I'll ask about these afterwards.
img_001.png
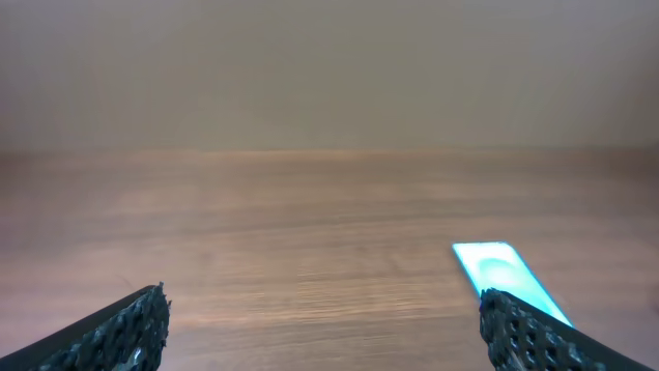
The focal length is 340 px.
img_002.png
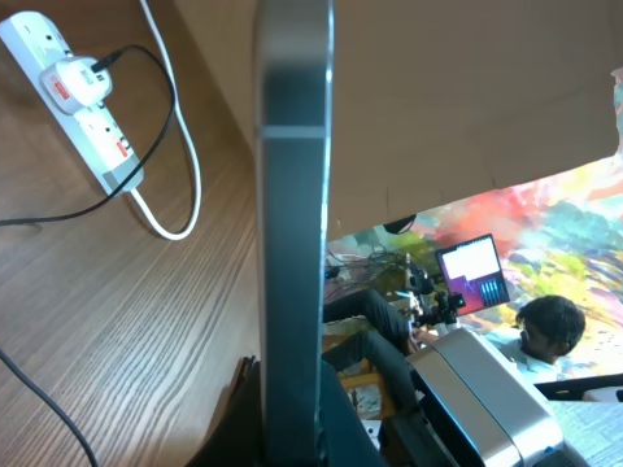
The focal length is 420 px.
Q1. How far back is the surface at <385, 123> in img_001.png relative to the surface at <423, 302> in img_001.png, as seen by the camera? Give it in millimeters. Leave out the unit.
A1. 301

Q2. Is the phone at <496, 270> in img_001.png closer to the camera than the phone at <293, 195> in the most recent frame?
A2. No.

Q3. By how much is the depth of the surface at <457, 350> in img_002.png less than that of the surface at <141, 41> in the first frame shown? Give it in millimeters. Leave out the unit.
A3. 384

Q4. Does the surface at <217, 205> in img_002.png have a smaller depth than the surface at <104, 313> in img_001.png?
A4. No.

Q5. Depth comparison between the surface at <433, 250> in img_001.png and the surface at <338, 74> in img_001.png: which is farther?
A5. surface at <338, 74> in img_001.png

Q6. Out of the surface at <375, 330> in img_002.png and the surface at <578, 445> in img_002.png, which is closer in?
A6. surface at <578, 445> in img_002.png

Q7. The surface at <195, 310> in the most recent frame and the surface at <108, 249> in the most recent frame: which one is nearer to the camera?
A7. surface at <108, 249> in the most recent frame

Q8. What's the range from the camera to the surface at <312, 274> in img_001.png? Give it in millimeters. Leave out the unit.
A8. 349

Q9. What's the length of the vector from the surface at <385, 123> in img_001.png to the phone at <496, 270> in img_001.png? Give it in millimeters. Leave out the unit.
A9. 347

